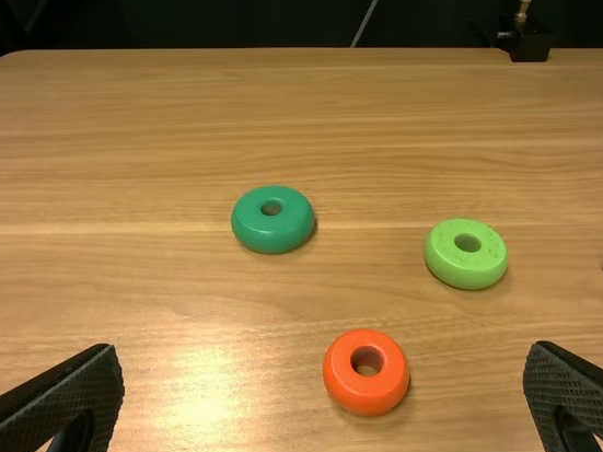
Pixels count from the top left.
what is distance of the point at x=253, y=231 to the camera
Measure in millimetres.
Answer: 285 mm or so.
What is the distance between the camera and the point at x=501, y=219? Measure in millimetres.
Answer: It's about 314 mm away.
Is it the point at x=495, y=442 or the point at x=557, y=364 that's closer to the camera?
Answer: Going with the point at x=557, y=364.
How far is the point at x=269, y=29 beyond the point at x=462, y=210 as seen from the camera? Measure in millimetres.
Answer: Around 264 mm, I think.
How far is the point at x=255, y=432 from where the picture was taken? Measure in millimetres.
Answer: Close to 207 mm.
what is distance between the point at x=255, y=432 and the point at x=253, y=231
Measure in millimetres.
Answer: approx 124 mm
What's the 3D distance the point at x=495, y=442 to the point at x=557, y=364? Measure in millimetres.
Answer: Close to 158 mm.
